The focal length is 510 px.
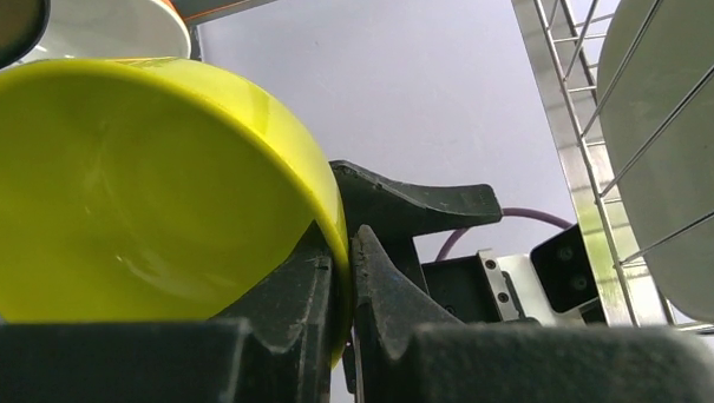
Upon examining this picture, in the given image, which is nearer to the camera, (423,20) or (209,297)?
(209,297)

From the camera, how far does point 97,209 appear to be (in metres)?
0.163

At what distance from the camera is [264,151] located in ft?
0.351

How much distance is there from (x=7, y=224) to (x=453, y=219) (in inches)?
7.68

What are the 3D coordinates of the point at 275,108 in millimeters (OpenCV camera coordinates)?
(-21, -24, 129)

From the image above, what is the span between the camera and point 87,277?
0.163 m

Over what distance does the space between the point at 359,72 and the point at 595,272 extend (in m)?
0.519

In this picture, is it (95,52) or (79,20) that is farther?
(95,52)

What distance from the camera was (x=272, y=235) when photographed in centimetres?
17.3

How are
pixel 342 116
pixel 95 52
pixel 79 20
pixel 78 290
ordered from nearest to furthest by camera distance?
pixel 78 290 < pixel 79 20 < pixel 95 52 < pixel 342 116

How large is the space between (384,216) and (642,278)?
13.5cm

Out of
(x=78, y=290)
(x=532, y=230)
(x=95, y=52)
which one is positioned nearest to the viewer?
(x=78, y=290)

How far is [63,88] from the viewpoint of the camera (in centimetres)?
12.6

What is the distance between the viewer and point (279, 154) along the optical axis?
10.8 centimetres

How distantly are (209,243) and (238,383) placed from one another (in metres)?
0.150

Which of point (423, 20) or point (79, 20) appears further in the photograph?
point (423, 20)

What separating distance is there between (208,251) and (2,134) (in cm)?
7.3

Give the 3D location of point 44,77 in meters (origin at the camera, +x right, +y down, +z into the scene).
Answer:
(-0.071, -0.028, 0.113)

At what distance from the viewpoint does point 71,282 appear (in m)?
0.160

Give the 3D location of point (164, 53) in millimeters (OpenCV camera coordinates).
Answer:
(-122, -94, 316)

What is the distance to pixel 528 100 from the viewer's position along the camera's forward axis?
681mm

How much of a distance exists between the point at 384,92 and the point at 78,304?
0.596 meters

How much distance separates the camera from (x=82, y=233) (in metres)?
0.162
